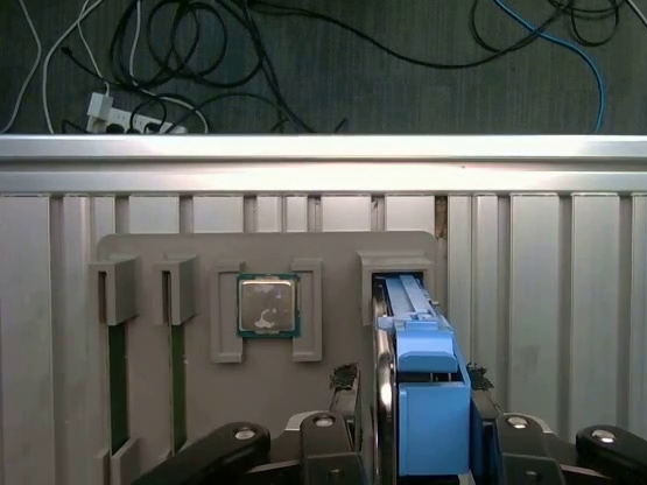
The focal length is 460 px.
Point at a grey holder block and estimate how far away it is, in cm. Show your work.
Location: (309, 344)
Opposite edges: (307, 259), (307, 360)
Span in pixels = 360 - 259 = 101 px
Real span ~ 6.0 cm
Distance = focal length * real span / span in pixels = 460 * 6.0 / 101 = 27.3 cm
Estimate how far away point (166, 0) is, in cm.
110.2
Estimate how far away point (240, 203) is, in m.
0.28
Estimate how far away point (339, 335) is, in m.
0.28
